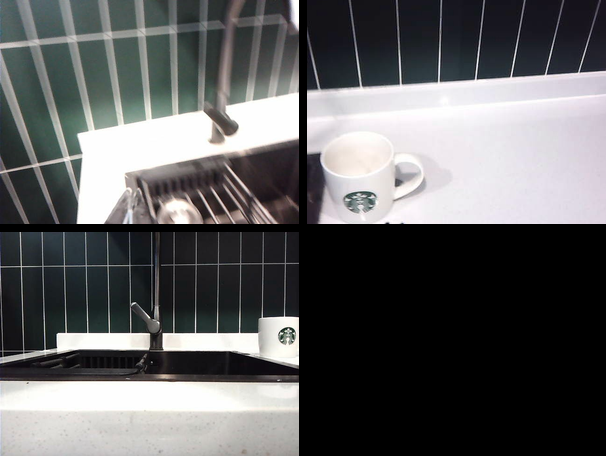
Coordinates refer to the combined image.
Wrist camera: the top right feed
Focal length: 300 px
Q: Would you say the mug at pixel x=361, y=176 is wider than 5 centimeters? (Y/N)
A: Y
Q: Tell me the distance between the camera and the mug at pixel x=361, y=176. Give it in cm.
A: 33.1
